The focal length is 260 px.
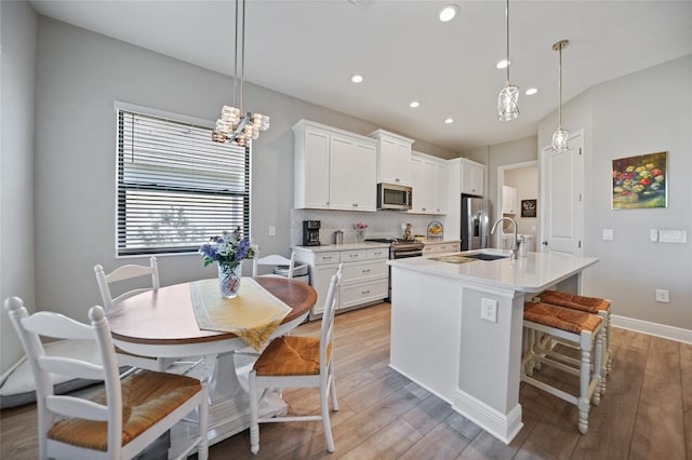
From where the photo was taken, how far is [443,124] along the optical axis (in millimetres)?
4508

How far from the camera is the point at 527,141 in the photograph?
498cm

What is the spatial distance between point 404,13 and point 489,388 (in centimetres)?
280

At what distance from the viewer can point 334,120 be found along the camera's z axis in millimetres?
3979

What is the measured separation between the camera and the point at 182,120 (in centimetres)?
274

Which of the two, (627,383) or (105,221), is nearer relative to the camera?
(627,383)

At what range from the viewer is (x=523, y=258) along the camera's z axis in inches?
90.7

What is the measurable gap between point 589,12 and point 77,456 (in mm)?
4091

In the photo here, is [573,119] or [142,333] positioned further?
[573,119]

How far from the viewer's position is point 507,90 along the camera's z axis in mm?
1840

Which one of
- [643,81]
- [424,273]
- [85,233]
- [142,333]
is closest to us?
[142,333]

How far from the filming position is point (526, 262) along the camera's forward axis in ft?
6.85

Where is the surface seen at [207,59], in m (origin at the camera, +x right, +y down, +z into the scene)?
(-1.49, -1.83, 2.75)

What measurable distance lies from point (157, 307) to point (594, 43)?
423 cm

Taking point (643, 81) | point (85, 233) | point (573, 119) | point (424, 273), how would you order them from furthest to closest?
point (573, 119) → point (643, 81) → point (85, 233) → point (424, 273)

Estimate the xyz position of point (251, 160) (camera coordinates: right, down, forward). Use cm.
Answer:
(-118, -87, 320)

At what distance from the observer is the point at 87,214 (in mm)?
2324

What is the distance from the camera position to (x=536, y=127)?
451cm

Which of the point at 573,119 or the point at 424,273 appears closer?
the point at 424,273

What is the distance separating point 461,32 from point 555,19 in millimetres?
750

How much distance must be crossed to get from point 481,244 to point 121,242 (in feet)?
18.6

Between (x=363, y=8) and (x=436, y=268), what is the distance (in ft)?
6.92

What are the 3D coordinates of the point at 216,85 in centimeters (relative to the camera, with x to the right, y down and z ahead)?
(-150, -167, 297)
